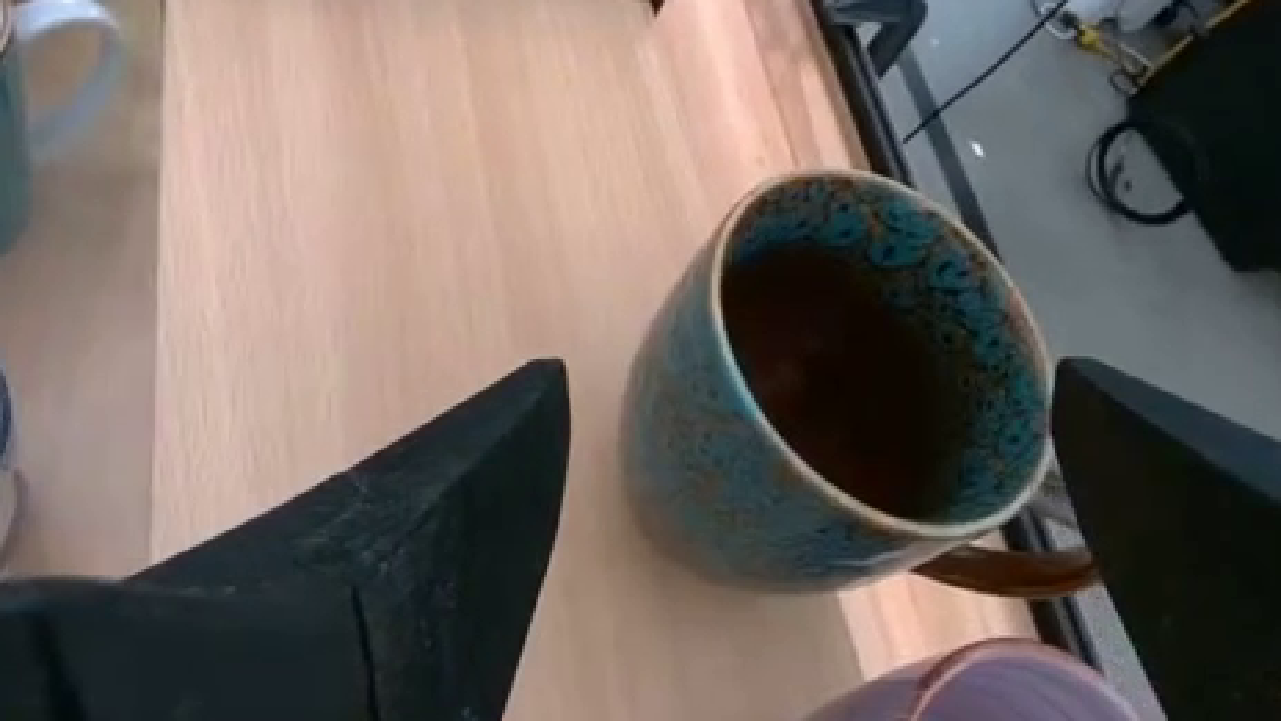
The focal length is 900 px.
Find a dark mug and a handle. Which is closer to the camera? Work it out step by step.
Dark mug: pixel (840, 374), depth ≈ 28.9 cm
Handle: pixel (48, 12), depth ≈ 34.2 cm
Depths: 28.9 < 34.2
Answer: dark mug
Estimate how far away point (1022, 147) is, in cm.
231.2
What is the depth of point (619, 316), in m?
0.329
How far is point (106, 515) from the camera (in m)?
0.346
